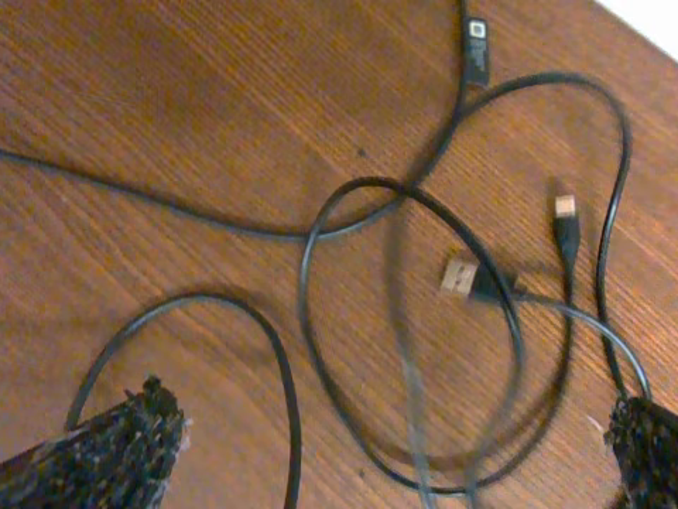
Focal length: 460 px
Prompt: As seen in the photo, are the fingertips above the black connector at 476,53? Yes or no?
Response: No.

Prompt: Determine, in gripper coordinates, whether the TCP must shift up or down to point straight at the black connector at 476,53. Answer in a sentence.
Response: In the end effector's frame, pointing straight at the black connector at 476,53 requires the gripper to move up.

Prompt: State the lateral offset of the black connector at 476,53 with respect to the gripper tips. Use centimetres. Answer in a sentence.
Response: To be in line with the black connector at 476,53, the fingertips should slide 3.4 cm to the right.

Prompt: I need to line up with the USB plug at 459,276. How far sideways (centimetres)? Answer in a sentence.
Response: Centering the tool tip on the USB plug at 459,276 calls for a sideways translation of 2.4 cm to the right.

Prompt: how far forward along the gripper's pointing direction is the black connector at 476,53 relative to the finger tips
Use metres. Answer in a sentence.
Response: The forward distance from the fingertips along the gripper's axis to the black connector at 476,53 is 0.171 m.

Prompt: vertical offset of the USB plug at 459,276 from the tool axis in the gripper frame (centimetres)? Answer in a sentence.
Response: The up/down move of the end effector in its own frame that lines it up with the USB plug at 459,276 is 2.6 cm down.

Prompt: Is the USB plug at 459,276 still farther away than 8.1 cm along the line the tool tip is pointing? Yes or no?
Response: Yes

